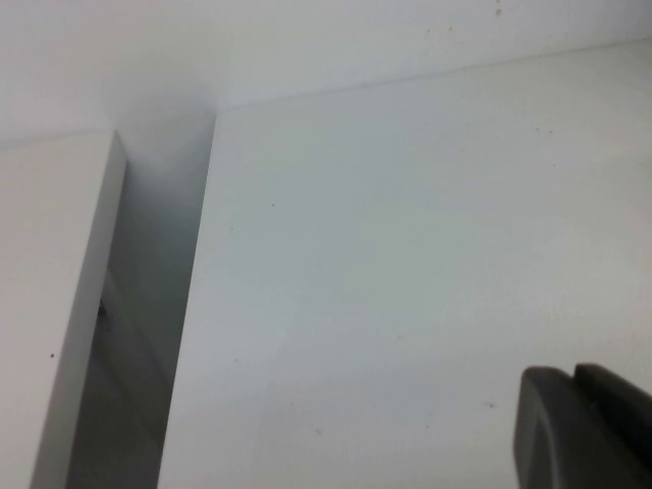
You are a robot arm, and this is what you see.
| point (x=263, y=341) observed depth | 36.9 cm. |
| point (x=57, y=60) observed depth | 57.2 cm. |
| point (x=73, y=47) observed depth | 56.5 cm. |
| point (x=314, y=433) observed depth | 31.5 cm. |
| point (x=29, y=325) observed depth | 41.1 cm. |
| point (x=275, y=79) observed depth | 59.6 cm. |
